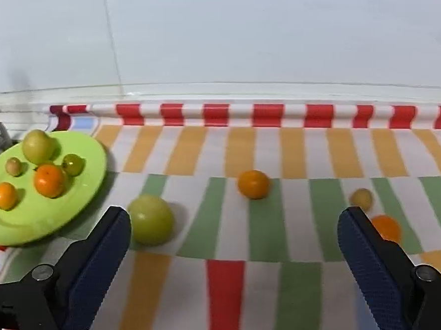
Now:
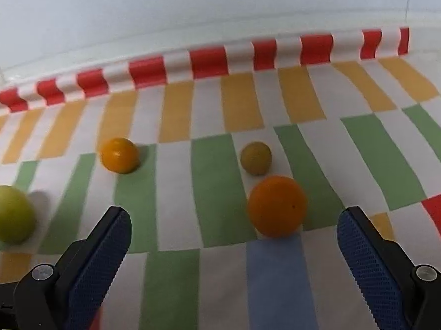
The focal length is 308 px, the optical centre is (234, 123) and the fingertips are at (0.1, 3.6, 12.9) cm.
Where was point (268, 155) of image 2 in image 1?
[371, 199]
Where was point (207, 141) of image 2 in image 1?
[321, 182]
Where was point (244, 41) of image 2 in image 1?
[350, 103]
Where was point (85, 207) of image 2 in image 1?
[221, 223]
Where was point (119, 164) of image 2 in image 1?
[254, 191]
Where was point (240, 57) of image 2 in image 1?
[344, 115]
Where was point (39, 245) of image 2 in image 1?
[177, 249]
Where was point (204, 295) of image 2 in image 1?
[324, 296]
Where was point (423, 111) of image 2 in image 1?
out of view
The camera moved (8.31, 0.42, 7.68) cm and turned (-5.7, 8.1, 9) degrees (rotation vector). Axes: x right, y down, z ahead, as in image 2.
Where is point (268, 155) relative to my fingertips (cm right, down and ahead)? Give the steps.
In image 1: (371, 199)
Lens distortion: too large to triangulate
Estimated depth ≈ 24.0 cm
Right of the camera = (x - centre x) · depth / focal length = (268 - 234) · 24.0 / 308 = 2.6 cm
Down from the camera = (y - centre y) · depth / focal length = (155 - 123) · 24.0 / 308 = 2.5 cm
From the fingertips = (right, down, depth) - fingertips = (2.6, 2.5, 24.0) - (0.1, 3.6, 12.9) = (2.5, -1.1, 11.1) cm
Would the fingertips close on that exact spot? no
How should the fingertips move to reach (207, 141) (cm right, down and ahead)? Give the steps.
In image 1: (321, 182)
Lens distortion: too large to triangulate
Estimated depth ≈ 28.4 cm
Right of the camera = (x - centre x) · depth / focal length = (207 - 234) · 28.4 / 308 = -2.5 cm
Down from the camera = (y - centre y) · depth / focal length = (141 - 123) · 28.4 / 308 = 1.7 cm
From the fingertips = (right, down, depth) - fingertips = (-2.5, 1.7, 28.4) - (0.1, 3.6, 12.9) = (-2.6, -1.9, 15.5) cm
Would the fingertips close on that exact spot? no
